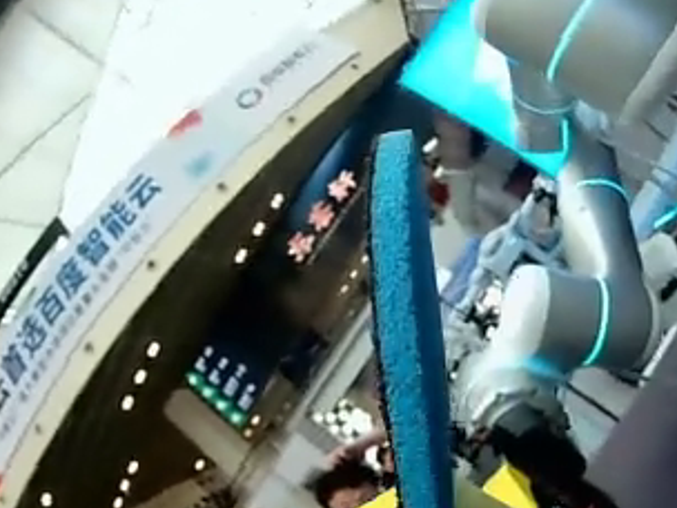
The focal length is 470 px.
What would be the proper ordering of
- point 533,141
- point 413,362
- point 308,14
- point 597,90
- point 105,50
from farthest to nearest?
point 308,14 → point 105,50 → point 533,141 → point 597,90 → point 413,362

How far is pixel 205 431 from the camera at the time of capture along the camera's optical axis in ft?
23.42

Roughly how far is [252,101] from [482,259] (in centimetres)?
466.2

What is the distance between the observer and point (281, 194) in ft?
23.73

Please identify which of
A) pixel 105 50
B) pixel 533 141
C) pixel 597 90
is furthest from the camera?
pixel 105 50

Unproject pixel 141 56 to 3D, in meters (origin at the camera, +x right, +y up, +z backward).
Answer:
(-2.607, 2.489, -5.273)

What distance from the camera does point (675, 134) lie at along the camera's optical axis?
2.21m

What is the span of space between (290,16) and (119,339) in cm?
495.2

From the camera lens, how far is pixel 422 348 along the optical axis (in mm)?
69

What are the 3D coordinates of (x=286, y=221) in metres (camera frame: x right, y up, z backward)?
(-0.816, 0.499, -7.262)

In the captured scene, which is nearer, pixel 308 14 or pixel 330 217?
pixel 308 14

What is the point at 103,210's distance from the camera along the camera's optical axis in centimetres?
647.6

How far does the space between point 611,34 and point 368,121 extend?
699.3cm

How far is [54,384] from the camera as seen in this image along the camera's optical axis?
18.107ft

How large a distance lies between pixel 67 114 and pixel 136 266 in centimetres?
229.3

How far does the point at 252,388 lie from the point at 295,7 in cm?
567.9

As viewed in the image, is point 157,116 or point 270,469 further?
point 270,469

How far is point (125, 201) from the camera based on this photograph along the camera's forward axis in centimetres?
645.1

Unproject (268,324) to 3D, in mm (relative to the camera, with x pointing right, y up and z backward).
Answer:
(-1105, -1059, -7214)

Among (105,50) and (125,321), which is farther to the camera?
(125,321)

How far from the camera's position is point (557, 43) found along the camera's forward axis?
310mm

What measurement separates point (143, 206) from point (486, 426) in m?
6.76

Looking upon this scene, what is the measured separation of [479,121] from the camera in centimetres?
145.5
